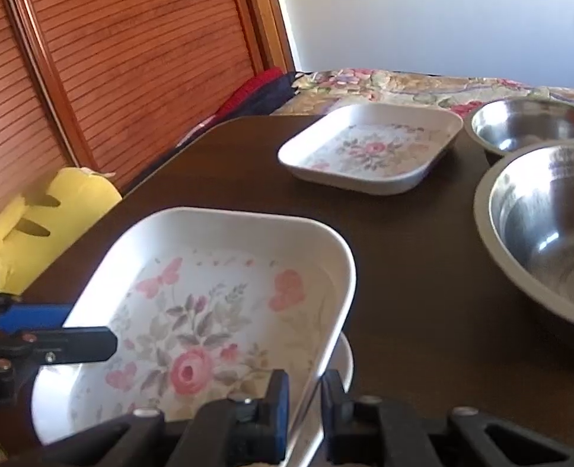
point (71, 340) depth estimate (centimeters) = 13.8
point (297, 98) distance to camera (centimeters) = 121.7
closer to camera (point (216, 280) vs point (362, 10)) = point (216, 280)
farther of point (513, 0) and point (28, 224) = point (513, 0)
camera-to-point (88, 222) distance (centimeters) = 68.1
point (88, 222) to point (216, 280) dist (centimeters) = 61.0
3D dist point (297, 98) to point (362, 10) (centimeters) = 99.6
